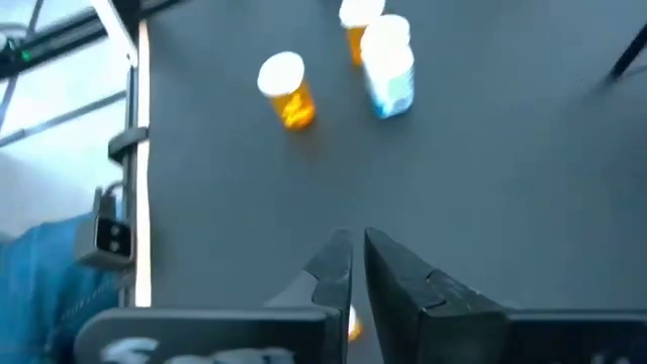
Relative to the camera, the small orange bottle seen at (x=286, y=90) sits at a depth of thirty-two centimetres.
Going straight from the small orange bottle seen at (x=286, y=90) to point (x=429, y=109) covers fifteen centimetres.
Seen from the camera, point (x=31, y=78) lies at a depth of two hundred twenty-five centimetres.
The distance between the lens and point (x=441, y=248) is twenty-eight centimetres.
